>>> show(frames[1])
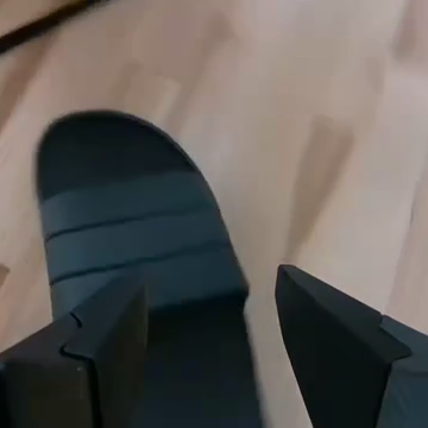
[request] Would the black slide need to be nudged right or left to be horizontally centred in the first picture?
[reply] right
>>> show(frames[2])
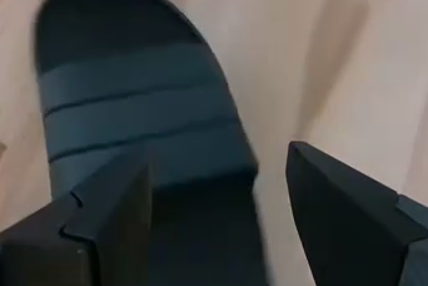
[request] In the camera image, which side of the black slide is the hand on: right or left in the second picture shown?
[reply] right
